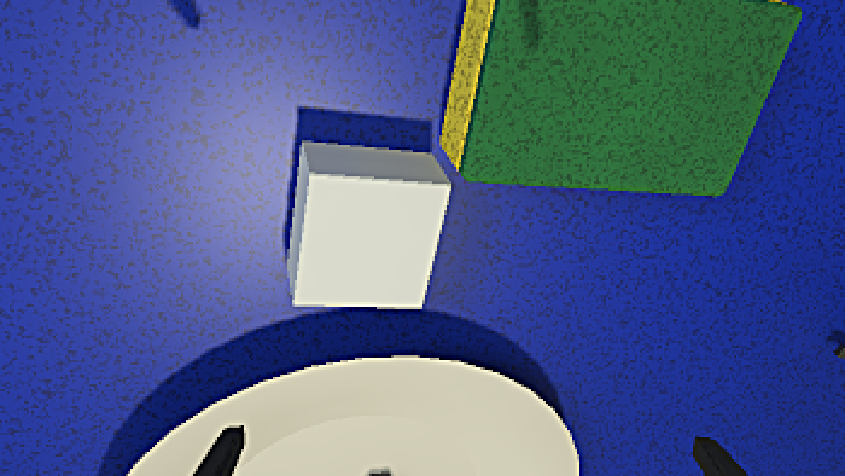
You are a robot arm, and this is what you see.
1. What horizontal-and-vertical displacement aligns the gripper with the sponge at [607, 76]? Give it in inches.
right: 2.0 inches, up: 2.6 inches
2. What horizontal-and-vertical displacement aligns the gripper with the block at [365, 225]? Give it in inches.
left: 1.2 inches, up: 0.6 inches
3. What horizontal-and-vertical displacement aligns the gripper with the spot at [54, 117]? Give it in inches.
left: 5.1 inches, up: 2.1 inches
4. what's the forward distance to the sponge at [607, 76] from the fingertips along the tool axis
Give it in inches.
4.3 inches
5. How much further along its pointing direction must the tool tip go to reach the level of the block at [365, 225]? Give it in inches.
4.0 inches
6. How much approach distance remains between the fingertips and the spot at [54, 117]? Give it in inches.
3.8 inches
